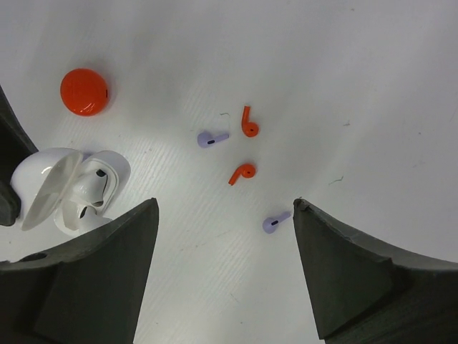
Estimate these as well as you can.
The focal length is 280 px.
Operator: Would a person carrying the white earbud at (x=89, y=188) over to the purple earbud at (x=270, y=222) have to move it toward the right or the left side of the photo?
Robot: right
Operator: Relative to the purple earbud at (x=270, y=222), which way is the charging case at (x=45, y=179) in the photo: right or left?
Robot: left
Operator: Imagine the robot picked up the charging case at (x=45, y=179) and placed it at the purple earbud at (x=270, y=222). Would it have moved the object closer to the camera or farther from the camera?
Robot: farther
